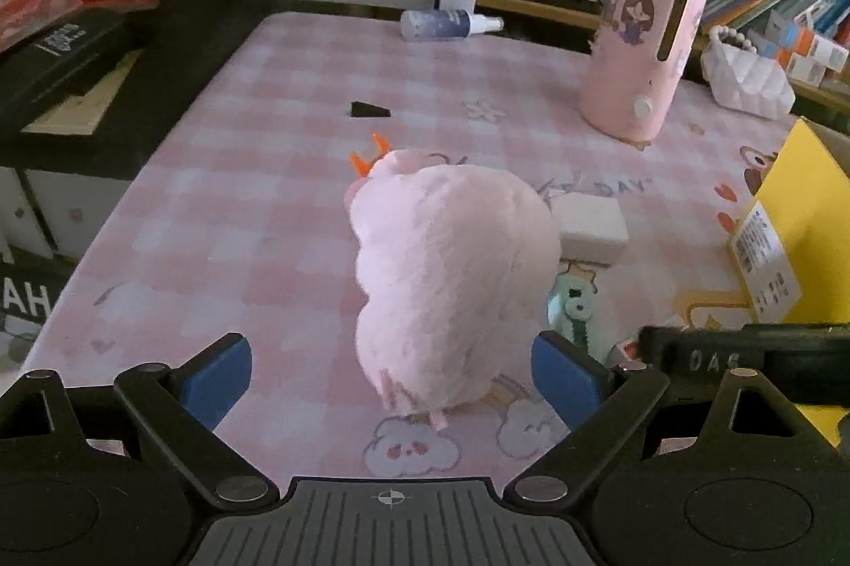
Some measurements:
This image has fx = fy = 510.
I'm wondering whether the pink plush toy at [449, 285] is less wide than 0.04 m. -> no
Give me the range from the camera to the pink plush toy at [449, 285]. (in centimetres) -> 18.1 cm.
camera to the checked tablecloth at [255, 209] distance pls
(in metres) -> 0.311 m from the camera.
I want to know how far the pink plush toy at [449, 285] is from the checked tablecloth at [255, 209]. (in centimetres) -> It's about 17.0 cm.
